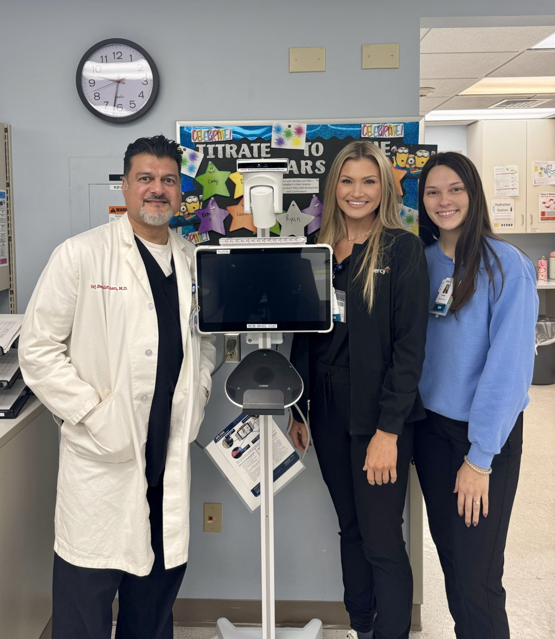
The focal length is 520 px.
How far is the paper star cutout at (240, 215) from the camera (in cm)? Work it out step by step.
Endpoints: (241, 197), (241, 228)
Physical span ≈ 11.8 cm
Span in the image = 228 - 197 = 31 px
Distance from the camera = focal length · physical span / span in the image = 520 · 11.8 / 31 = 197.9 cm
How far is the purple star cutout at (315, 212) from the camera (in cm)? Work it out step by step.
Endpoints: (312, 196), (318, 229)
Physical span ≈ 12.6 cm
Span in the image = √((318 - 312)² + (229 - 196)²) = 34 px
Distance from the camera = focal length · physical span / span in the image = 520 · 12.6 / 34 = 192.7 cm
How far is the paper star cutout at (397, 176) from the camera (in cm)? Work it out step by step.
Endpoints: (389, 159), (399, 195)
Physical span ≈ 14.1 cm
Span in the image = √((399 - 389)² + (195 - 159)²) = 37 px
Distance from the camera = focal length · physical span / span in the image = 520 · 14.1 / 37 = 198.2 cm
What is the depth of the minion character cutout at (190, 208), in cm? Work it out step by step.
Endpoints: (189, 195), (189, 221)
Physical span ≈ 9.7 cm
Span in the image = 221 - 195 = 26 px
Distance from the camera = focal length · physical span / span in the image = 520 · 9.7 / 26 = 194.0 cm
